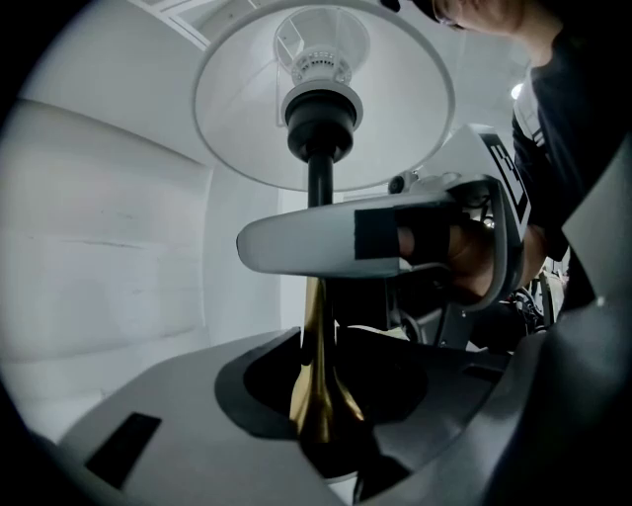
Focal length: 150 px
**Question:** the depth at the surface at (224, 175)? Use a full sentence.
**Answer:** By my estimate, the surface at (224, 175) is 29.4 centimetres from the camera.

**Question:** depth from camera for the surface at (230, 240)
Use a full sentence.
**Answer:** The distance from the camera to the surface at (230, 240) comes out to 26.9 centimetres.

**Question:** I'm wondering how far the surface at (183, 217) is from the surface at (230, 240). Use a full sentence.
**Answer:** The segment joining the surface at (230, 240) and the surface at (183, 217) has a length of 14.4 centimetres.

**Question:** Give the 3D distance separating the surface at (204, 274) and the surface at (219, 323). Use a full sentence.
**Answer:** Measured point to point, the surface at (204, 274) and the surface at (219, 323) are 11.7 centimetres apart.

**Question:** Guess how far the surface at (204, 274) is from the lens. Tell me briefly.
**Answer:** The depth at the surface at (204, 274) is 29.7 centimetres.

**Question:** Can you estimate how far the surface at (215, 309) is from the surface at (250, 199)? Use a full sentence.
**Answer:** The segment joining the surface at (250, 199) and the surface at (215, 309) has a length of 24.8 centimetres.

